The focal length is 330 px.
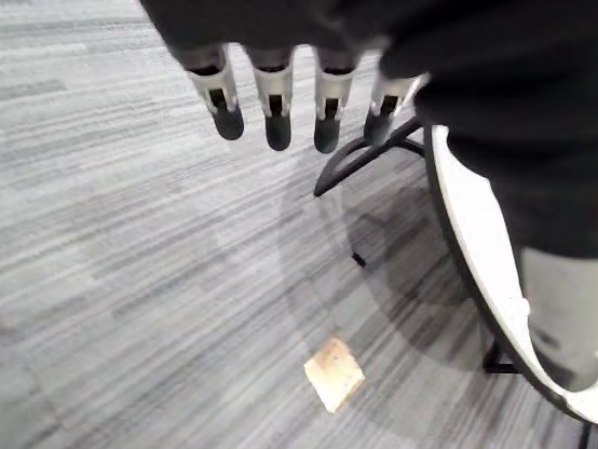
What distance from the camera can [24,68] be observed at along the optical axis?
48.0 centimetres

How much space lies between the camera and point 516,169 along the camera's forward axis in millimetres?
71

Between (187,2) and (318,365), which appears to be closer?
(187,2)

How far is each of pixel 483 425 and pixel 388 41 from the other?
91.7 centimetres

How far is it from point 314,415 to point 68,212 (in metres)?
0.477

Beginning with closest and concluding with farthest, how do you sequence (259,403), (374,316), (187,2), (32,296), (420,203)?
(187,2) < (32,296) < (259,403) < (374,316) < (420,203)

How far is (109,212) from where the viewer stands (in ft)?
1.573

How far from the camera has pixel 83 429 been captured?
1.293 feet

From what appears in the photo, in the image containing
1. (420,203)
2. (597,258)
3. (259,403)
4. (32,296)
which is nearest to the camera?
(597,258)

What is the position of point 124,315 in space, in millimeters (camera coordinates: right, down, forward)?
(-232, 122, 450)

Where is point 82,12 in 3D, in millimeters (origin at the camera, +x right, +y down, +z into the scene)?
(-357, -351, 553)

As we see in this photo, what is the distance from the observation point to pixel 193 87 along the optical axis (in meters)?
0.613

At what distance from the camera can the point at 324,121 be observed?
0.149 metres

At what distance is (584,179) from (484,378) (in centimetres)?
90.2

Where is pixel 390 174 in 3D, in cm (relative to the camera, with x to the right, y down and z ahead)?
(23.8, -13.1, 83.6)

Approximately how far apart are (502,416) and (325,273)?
0.586 metres

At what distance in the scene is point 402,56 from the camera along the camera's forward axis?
2.62 inches

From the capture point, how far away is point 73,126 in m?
0.491

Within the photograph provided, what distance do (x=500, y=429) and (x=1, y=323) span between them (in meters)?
0.967

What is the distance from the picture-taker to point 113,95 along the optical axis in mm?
535

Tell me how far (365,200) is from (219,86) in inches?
26.43

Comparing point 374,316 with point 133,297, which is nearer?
point 133,297

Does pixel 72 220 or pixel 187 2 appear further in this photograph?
pixel 72 220
